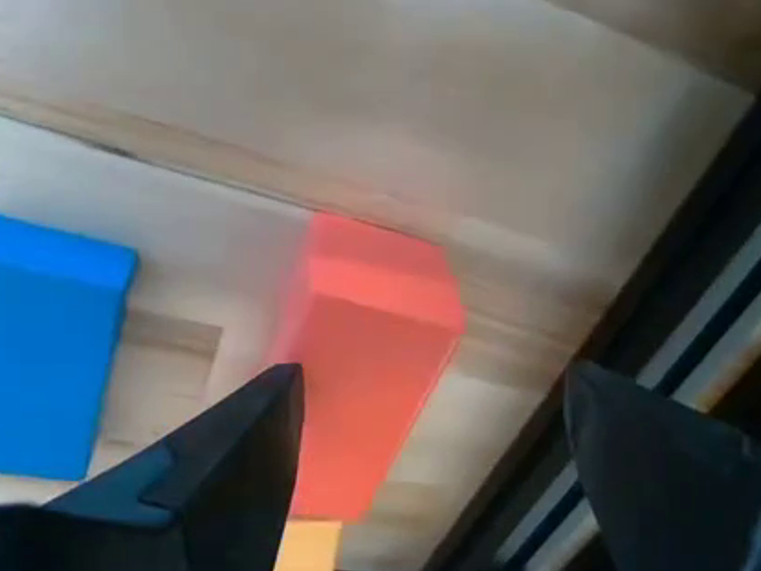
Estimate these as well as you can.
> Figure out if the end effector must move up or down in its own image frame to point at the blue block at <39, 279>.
For the jaws to point directly at the blue block at <39, 279>, the camera frame direction is up.
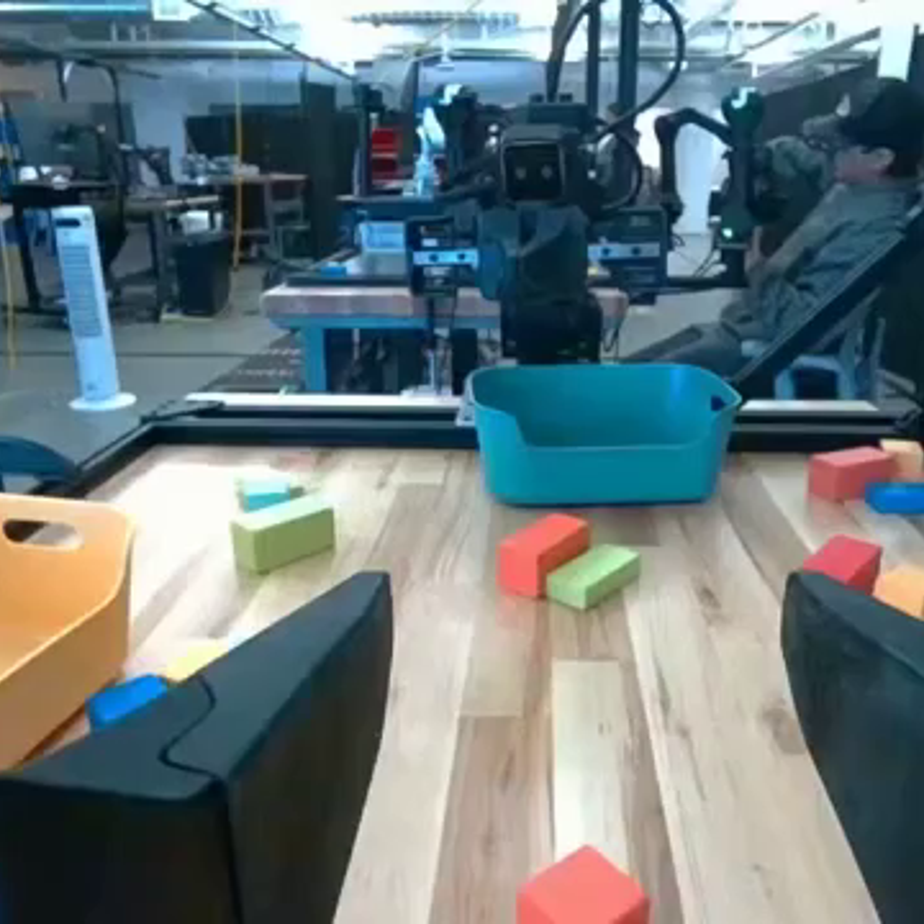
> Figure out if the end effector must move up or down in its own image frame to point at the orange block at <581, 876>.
For the jaws to point directly at the orange block at <581, 876>, the camera frame direction is down.
